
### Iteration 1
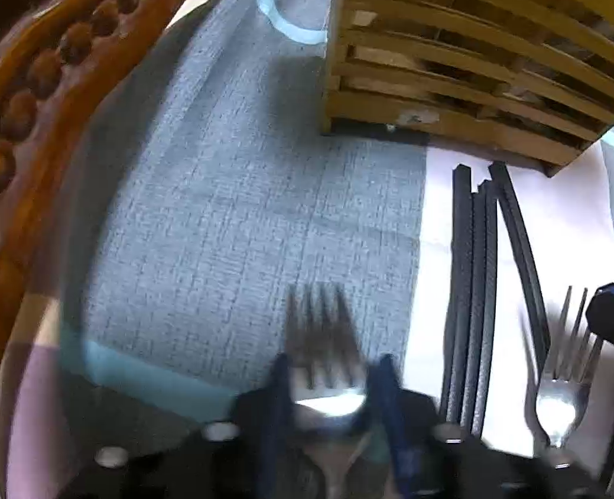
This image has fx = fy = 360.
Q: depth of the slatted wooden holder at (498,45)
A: 10.3 cm
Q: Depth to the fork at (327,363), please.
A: 12.0 cm

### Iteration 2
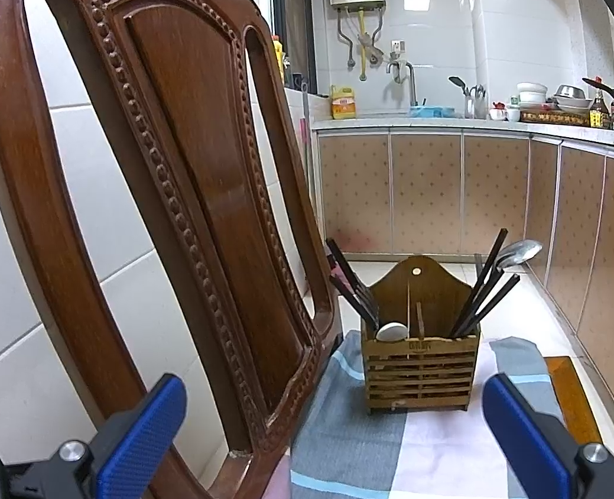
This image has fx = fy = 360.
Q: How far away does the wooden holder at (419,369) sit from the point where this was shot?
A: 40.9 cm
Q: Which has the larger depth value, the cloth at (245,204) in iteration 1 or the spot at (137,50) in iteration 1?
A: the cloth at (245,204) in iteration 1
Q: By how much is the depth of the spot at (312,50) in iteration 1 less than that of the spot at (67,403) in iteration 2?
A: 27.0 cm
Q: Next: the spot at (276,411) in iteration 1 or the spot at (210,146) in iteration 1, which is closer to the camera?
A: the spot at (276,411) in iteration 1
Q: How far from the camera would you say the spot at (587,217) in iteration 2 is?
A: 101.5 cm
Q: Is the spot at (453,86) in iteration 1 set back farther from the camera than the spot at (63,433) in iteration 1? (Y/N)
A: Y
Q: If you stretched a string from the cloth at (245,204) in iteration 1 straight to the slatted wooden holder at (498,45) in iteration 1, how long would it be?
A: 11.9 cm
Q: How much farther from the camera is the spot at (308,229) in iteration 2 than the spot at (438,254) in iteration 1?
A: 36.4 cm
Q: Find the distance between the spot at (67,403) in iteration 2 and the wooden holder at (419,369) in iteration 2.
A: 54.7 cm
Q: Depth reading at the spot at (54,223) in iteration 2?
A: 15.9 cm
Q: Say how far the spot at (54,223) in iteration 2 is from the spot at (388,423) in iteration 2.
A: 43.6 cm
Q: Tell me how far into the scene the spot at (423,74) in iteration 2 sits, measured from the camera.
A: 210.7 cm
